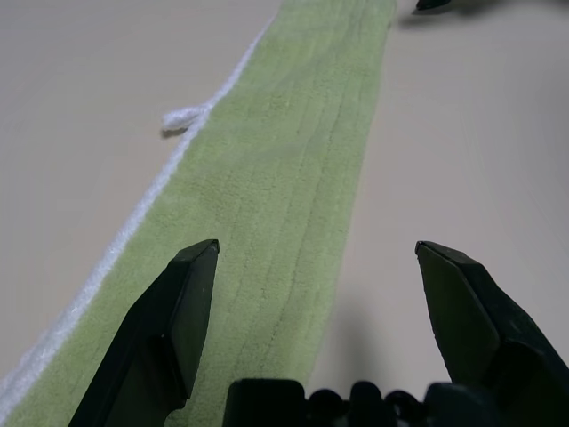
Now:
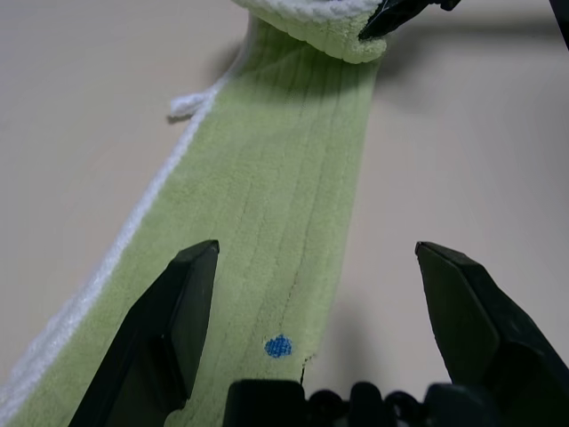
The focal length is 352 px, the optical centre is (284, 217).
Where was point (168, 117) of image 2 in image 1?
[161, 131]
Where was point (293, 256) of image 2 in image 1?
[281, 287]
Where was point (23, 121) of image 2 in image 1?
[15, 134]
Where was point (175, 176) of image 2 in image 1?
[162, 196]
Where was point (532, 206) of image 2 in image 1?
[540, 236]
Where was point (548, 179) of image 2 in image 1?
[559, 205]
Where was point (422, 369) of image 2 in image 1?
hidden
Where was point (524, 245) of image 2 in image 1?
[530, 279]
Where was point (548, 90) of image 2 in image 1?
[562, 107]
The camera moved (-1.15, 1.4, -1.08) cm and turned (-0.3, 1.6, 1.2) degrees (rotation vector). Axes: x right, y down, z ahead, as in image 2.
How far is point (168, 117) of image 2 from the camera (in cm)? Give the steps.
Match in image 1: (161, 131)
Lens distortion: small
Without the rotation = (161, 131) rotated by (0.3, -1.6, -1.2) degrees = (148, 131)
Parallax in x = 148 − 168 = -20 px
Pixels from centre = 148 − 284 = -136 px
Depth = (focal length × move right − pixels from centre × move ahead) ÷ parallax = (352 × (-1.15) − (-136) × (-1.08)) ÷ (-20) = (-404.8 − 146.88) ÷ (-20) = -551.68 ÷ (-20) = 27.6 cm
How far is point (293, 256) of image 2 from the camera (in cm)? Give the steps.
Match in image 1: (281, 287)
Lens distortion: small
Without the rotation = (281, 287) rotated by (0.3, -1.6, -1.2) degrees = (273, 285)
Parallax in y = 285 − 256 = 29 px
Pixels from centre = 285 − 217 = 68 px
Depth = (focal length × move down − pixels from centre × move ahead) ÷ parallax = (352 × 1.4 − 68 × (-1.08)) ÷ 29 = (492.8 − (-73.44)) ÷ 29 = 566.24 ÷ 29 = 19.5 cm
